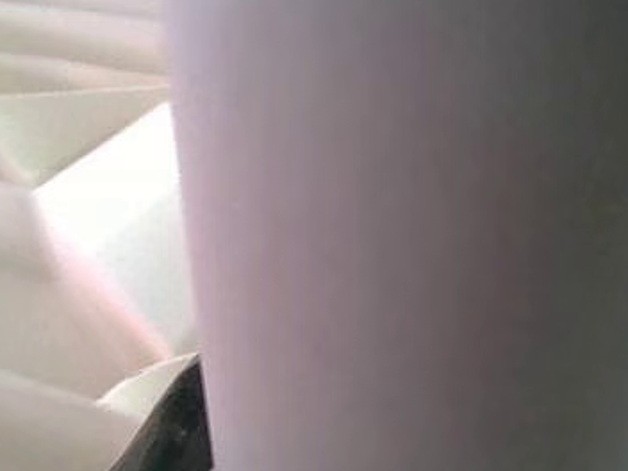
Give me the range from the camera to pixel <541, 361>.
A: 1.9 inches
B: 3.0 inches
A
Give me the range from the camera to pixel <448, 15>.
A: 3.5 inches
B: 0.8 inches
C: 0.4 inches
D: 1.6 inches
D
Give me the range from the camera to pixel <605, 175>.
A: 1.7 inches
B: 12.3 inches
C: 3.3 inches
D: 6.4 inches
A
